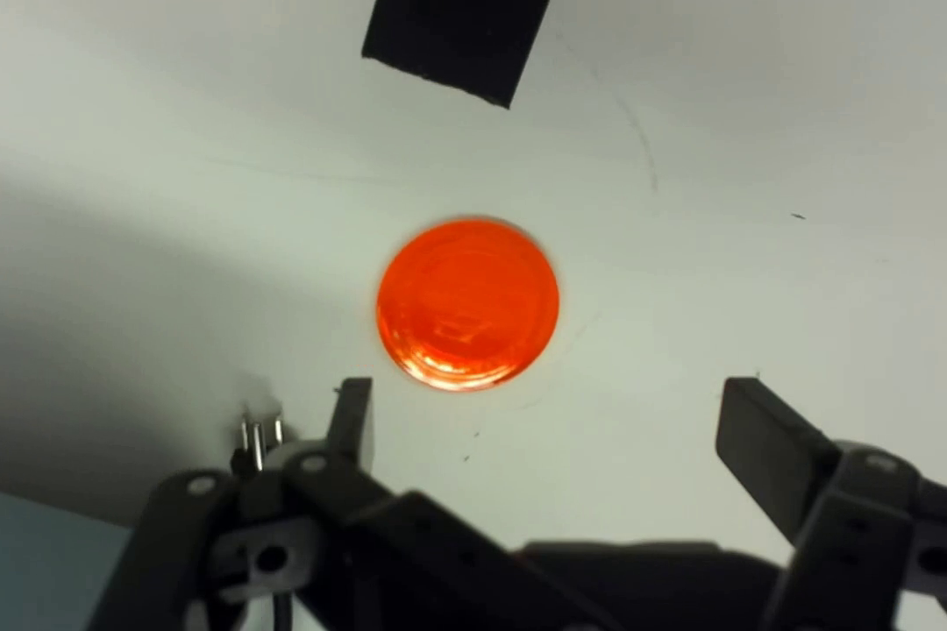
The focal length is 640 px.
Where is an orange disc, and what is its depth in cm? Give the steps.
Position in the image: (468, 299)
Edge pixels: (385, 346), (549, 264)
Size in pixels = √((549 − 385)² + (346 − 264)²) = 183 px
True size ≈ 6.6 cm
Depth = focal length × true size ÷ size in pixels = 640 × 6.6 ÷ 183 = 23.1 cm
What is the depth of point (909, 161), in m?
0.226
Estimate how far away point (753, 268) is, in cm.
23.8
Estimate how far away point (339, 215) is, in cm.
21.6
